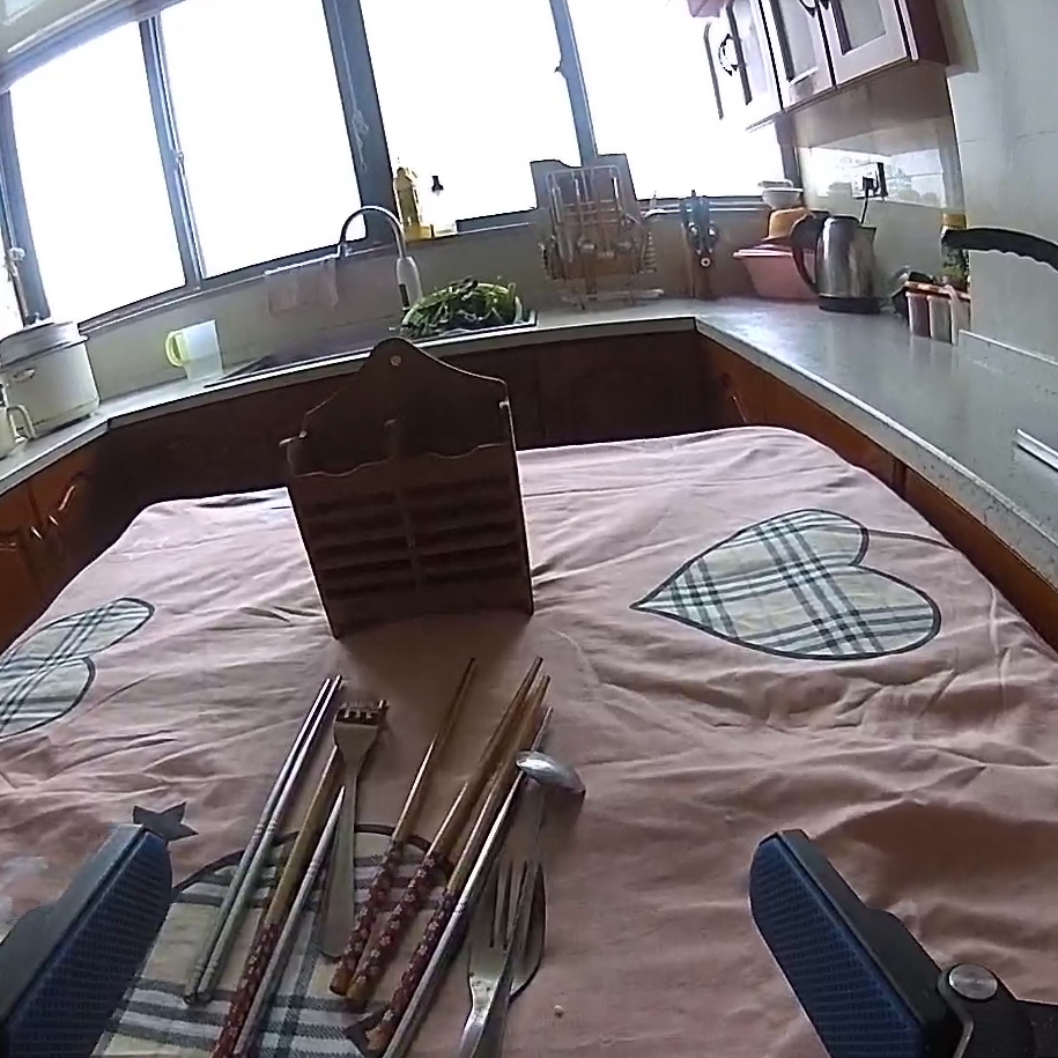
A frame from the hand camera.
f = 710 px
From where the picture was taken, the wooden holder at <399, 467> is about 43.2 cm away.
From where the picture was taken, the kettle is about 125.7 cm away.
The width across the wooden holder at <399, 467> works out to 14.4 cm.
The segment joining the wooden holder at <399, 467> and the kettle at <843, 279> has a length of 137.6 cm.
